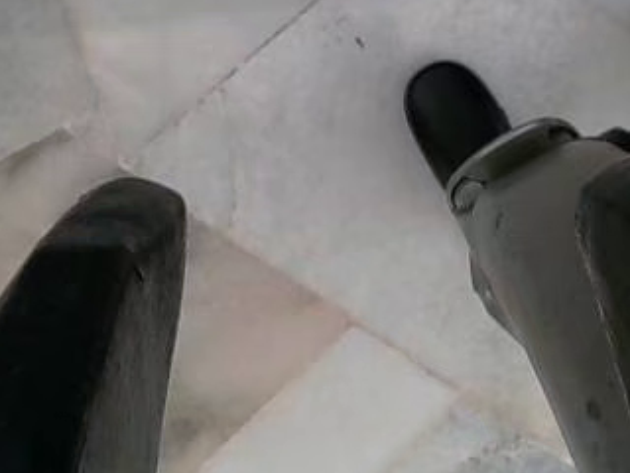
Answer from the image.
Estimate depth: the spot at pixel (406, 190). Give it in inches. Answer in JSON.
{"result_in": 25.1}
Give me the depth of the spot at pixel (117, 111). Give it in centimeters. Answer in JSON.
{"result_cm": 63.6}
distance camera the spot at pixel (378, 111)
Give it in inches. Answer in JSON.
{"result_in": 24.6}
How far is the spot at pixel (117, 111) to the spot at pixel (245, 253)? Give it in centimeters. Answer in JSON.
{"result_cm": 15.5}
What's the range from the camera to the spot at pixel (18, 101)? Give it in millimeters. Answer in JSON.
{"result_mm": 639}
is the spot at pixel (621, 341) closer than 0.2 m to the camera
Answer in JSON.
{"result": true}
